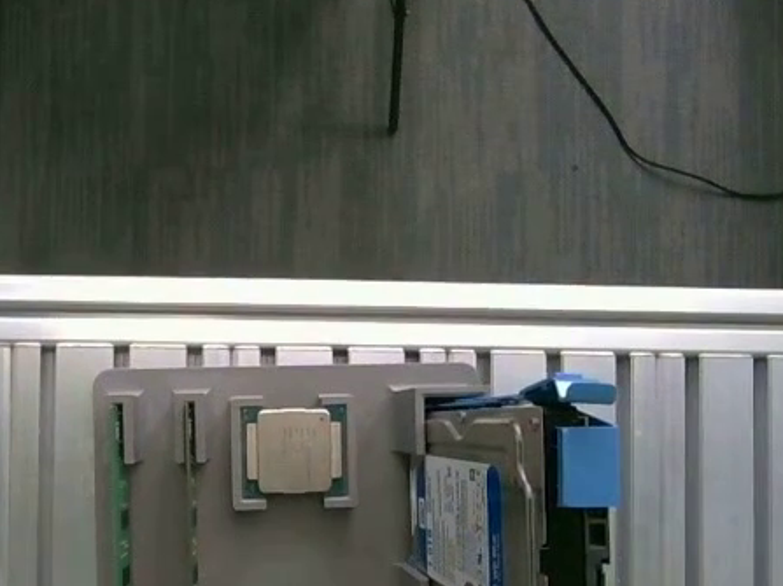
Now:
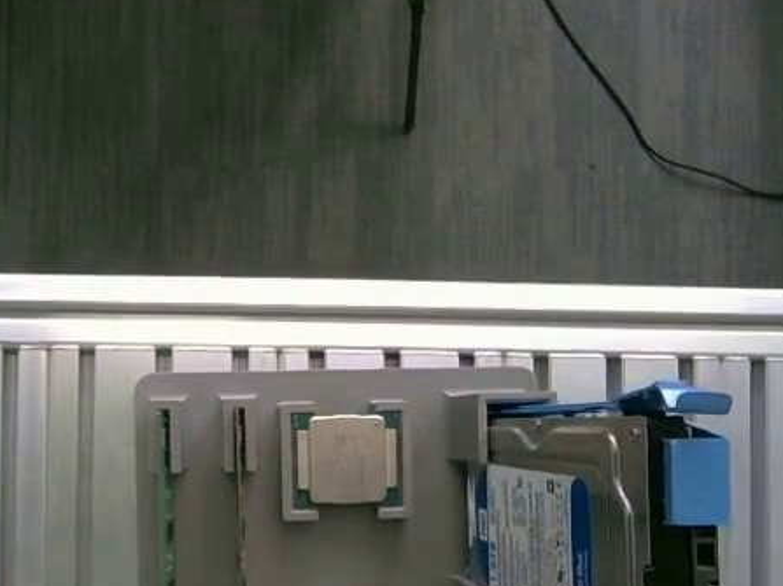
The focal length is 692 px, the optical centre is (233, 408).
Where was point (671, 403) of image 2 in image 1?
[562, 393]
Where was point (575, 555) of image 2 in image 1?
[490, 538]
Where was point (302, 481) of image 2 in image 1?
[251, 472]
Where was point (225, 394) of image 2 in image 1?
[178, 389]
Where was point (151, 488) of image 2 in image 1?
[106, 479]
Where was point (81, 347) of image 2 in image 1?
[43, 344]
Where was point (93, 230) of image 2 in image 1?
[81, 230]
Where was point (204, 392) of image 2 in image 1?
[158, 387]
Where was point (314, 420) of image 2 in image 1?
[262, 414]
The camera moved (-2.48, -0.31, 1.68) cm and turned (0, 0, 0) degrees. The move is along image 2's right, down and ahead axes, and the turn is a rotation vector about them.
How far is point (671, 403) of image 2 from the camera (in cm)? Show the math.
Same point in image 1: (562, 393)
Lens distortion: small
Without the rotation = (562, 393) rotated by (0, 0, 0) degrees = (562, 393)
Parallax in x = 562 - 671 = -109 px
Pixels from centre = 562 - 233 = 329 px
Depth = (focal length * move right - pixels from centre * move ahead) / parallax = (692 * (-2.48) - 329 * 1.68) / (-109) = (-1716.16 - 552.72) / (-109) = -2268.88 / (-109) = 20.8 cm
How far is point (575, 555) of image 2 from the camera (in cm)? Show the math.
Same point in image 1: (490, 538)
Lens distortion: small
Without the rotation = (490, 538) rotated by (0, 0, 0) degrees = (490, 538)
Parallax in x = 490 - 575 = -85 px
Pixels from centre = 490 - 233 = 257 px
Depth = (focal length * move right - pixels from centre * move ahead) / parallax = (692 * (-2.48) - 257 * 1.68) / (-85) = (-1716.16 - 431.76) / (-85) = -2147.92 / (-85) = 25.3 cm
